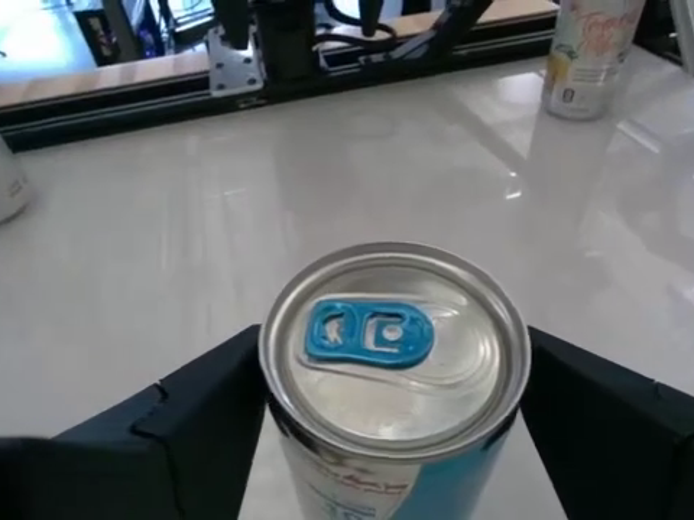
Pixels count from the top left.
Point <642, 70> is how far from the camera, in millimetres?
473 millimetres, roughly.
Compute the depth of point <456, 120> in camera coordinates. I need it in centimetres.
It's roughly 43.0 centimetres from the lens.
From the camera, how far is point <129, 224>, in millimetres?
Looks like 356 millimetres.
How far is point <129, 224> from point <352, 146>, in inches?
Around 7.6 inches.
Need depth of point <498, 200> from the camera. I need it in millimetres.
That's 341 millimetres.
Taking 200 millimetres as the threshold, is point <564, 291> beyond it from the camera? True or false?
true
